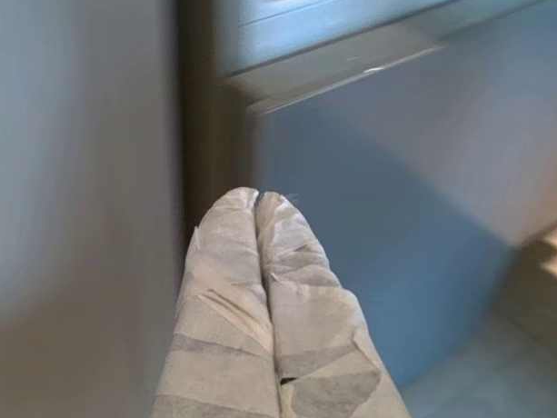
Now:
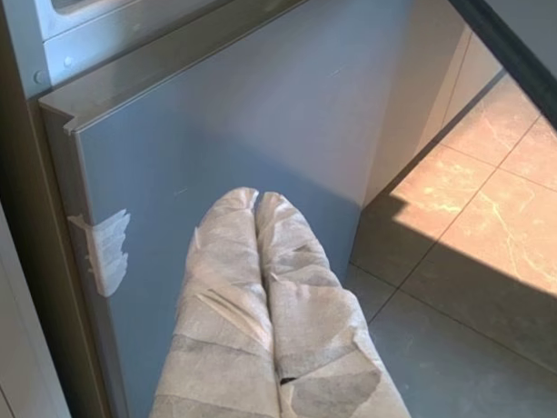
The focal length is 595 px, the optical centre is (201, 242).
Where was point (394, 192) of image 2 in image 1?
[552, 238]
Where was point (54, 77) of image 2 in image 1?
[244, 61]
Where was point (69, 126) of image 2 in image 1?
[253, 109]
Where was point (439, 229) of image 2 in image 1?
out of view
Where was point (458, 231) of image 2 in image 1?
out of view
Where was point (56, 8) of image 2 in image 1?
out of view
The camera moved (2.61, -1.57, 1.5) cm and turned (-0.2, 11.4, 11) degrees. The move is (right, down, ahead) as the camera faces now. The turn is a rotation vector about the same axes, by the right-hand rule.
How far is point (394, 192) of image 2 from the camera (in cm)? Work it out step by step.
Match in image 1: (552, 238)
Lens distortion: small
Without the rotation = (552, 238) rotated by (0.2, -11.4, -11) degrees = (402, 186)
Disparity in x = 402 − 394 = 8 px, too small to triangulate
Estimated depth ≈ 156.6 cm
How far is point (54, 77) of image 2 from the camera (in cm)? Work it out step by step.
Match in image 1: (244, 61)
Lens distortion: small
Without the rotation = (244, 61) rotated by (0.2, -11.4, -11) degrees = (90, 63)
Disparity in x = 90 − 54 = 36 px
Pixels from centre = 90 − 201 = -111 px
Depth = (focal length × move right − pixels from centre × move ahead) / disparity = (595 × 2.61 − (-111) × 1.5) / 36 = (1552.95 − (-166.5)) / 36 = 1719.45 / 36 = 47.8 cm
